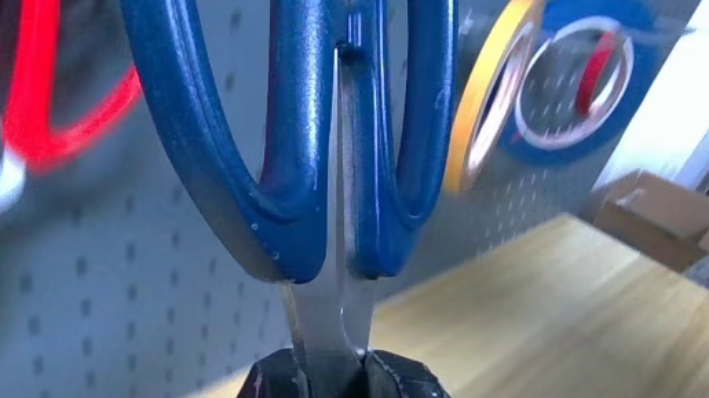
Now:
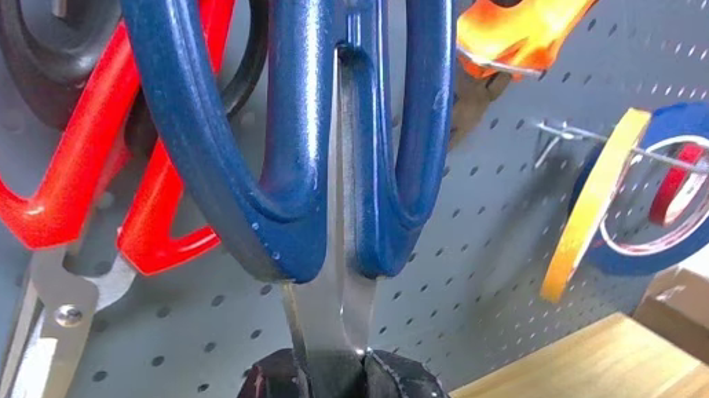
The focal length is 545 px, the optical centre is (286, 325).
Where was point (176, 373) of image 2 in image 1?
[103, 278]
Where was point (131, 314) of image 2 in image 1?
[46, 221]
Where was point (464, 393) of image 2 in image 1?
[407, 295]
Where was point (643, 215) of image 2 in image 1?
[571, 110]
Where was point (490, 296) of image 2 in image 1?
hidden
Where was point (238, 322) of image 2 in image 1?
[156, 227]
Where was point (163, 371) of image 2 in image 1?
[88, 275]
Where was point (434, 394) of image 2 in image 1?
on the gripper
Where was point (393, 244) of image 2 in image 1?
on the gripper
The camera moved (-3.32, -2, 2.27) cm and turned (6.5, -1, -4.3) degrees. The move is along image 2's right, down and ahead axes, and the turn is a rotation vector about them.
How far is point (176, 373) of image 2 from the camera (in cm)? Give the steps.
Match in image 1: (103, 278)
Lens distortion: small
Corrected for the turn = (103, 278) rotated by (-6.5, 1, 4.3) degrees = (116, 327)
Disparity in x = 116 - 176 = -60 px
Pixels from centre = 116 - 286 = -170 px
Depth = (focal length · move right - pixels from centre · move ahead) / disparity = (545 · (-3.32) - (-170) · 2.27) / (-60) = (-1809.4 - (-385.9)) / (-60) = -1423.5 / (-60) = 23.7 cm
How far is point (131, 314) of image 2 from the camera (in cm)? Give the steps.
Match in image 1: (46, 221)
Lens distortion: small
Corrected for the turn = (46, 221) rotated by (-6.5, 1, 4.3) degrees = (67, 268)
Disparity in x = 67 - 131 = -64 px
Pixels from centre = 67 - 286 = -219 px
Depth = (focal length · move right - pixels from centre · move ahead) / disparity = (545 · (-3.32) - (-219) · 2.27) / (-64) = (-1809.4 - (-497.13)) / (-64) = -1312.27 / (-64) = 20.5 cm
